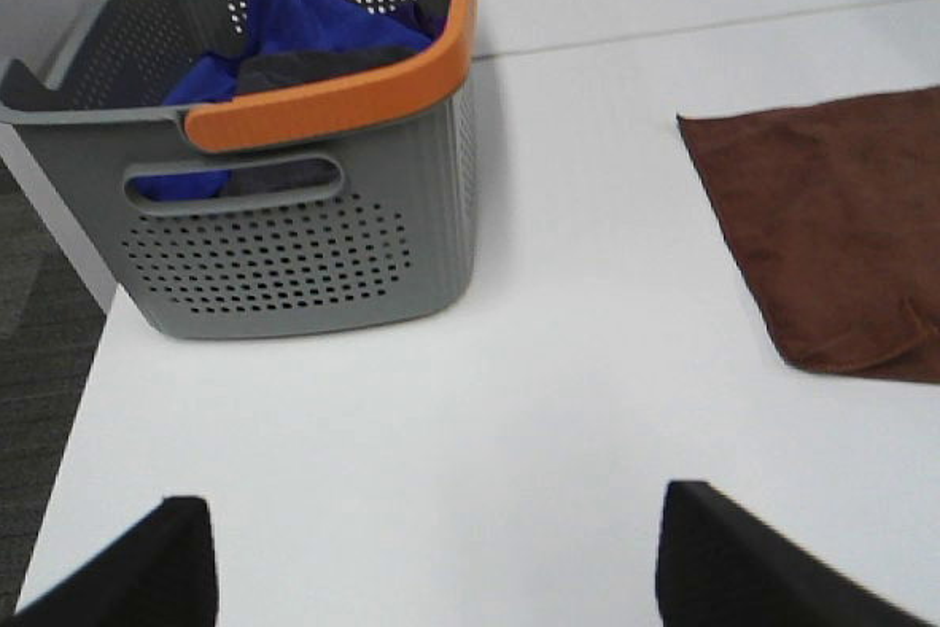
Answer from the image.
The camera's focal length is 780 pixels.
(1) Distance from the jaw tips to the grey perforated basket at 361,249 along the approach axis?
Solution: about 14.0 in
(2) left shift needed to align gripper with the grey perforated basket at 361,249?
Solution: yes
